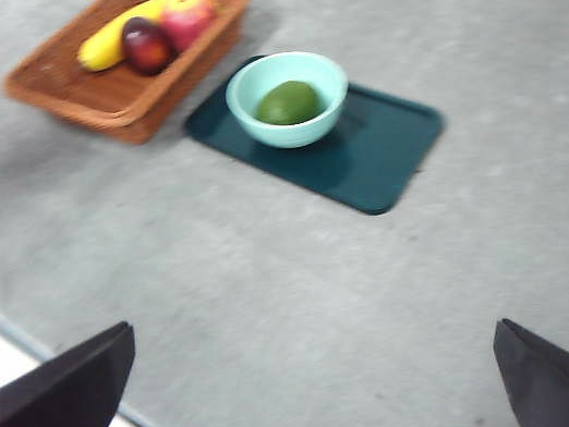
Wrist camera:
Q1. what is distance between the spot at pixel (501, 266) and the yellow fruit located at (110, 40)
A1. approximately 52.4 cm

Q2. How far back from the lens is the spot at pixel (501, 266)?
A2. approximately 42.7 cm

Q3. which one is more distant the spot at pixel (243, 202) or the yellow fruit located at (110, 40)
A3. the yellow fruit located at (110, 40)

Q4. Which is more close to camera, the spot at pixel (264, 331) or the spot at pixel (201, 159)?
A4. the spot at pixel (264, 331)

Q5. Looking at this photo, is the spot at pixel (507, 287) or the spot at pixel (468, 24) farther from where the picture was taken?
A5. the spot at pixel (468, 24)

